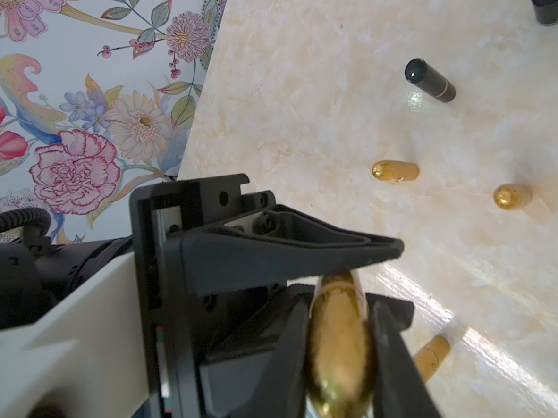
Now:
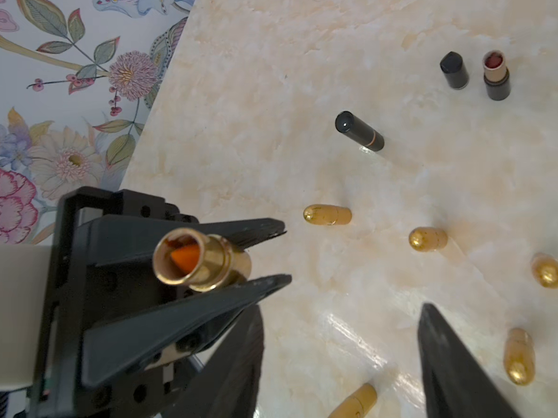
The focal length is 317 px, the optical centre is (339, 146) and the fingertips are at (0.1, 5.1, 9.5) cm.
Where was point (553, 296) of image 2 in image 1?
out of view
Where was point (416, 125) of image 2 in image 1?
[494, 70]
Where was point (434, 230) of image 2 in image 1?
[518, 187]
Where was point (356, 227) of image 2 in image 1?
[424, 183]
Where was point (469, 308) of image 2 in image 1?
[557, 269]
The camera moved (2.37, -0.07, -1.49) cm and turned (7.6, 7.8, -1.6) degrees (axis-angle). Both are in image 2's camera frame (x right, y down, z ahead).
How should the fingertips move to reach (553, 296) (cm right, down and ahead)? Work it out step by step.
Same point in image 1: out of view, so can't triangulate
Depth ≈ 24.8 cm
Right of the camera ≈ 16.8 cm
Down from the camera ≈ 11.0 cm
Offset = (right, down, depth) - fingertips = (16.8, 11.0, 24.8) - (0.1, 5.1, 9.5) = (16.7, 5.9, 15.3) cm
Between the fingers? no
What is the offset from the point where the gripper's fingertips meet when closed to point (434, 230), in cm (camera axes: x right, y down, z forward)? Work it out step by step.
Same point in image 1: (518, 187)
Lens distortion: small
Without the rotation = (518, 187) rotated by (-7.6, -7.8, 1.6) degrees = (467, 231)
Shift in x = 467 - 434 = 33 px
Pixels from centre = 467 - 339 = 128 px
Depth = (focal length × move right - pixels from centre × move ahead) / shift = (317 × 2.37 - 128 × (-1.49)) / 33 = (751.29 - (-190.72)) / 33 = 942.01 / 33 = 28.5 cm
Right of the camera ≈ 8.6 cm
Down from the camera ≈ 7.1 cm
Offset = (right, down, depth) - fingertips = (8.6, 7.1, 28.5) - (0.1, 5.1, 9.5) = (8.5, 2.0, 19.0) cm
Between the fingers? no
